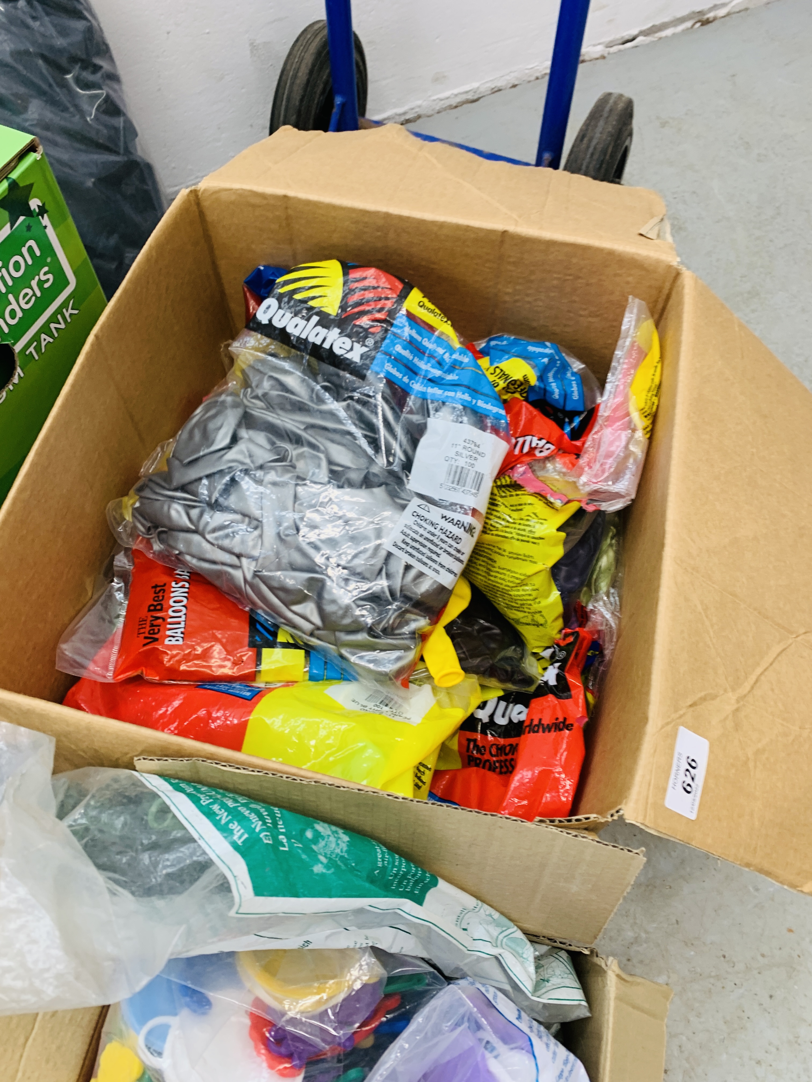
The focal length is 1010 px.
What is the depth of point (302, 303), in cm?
73.6
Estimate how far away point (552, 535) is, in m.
0.734
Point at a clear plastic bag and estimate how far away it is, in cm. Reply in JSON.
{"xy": [333, 467], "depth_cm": 70.2}
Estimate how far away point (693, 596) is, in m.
0.622
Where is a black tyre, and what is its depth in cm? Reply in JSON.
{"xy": [312, 82], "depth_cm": 103.8}
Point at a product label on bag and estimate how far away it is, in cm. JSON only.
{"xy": [385, 700], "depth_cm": 71.7}
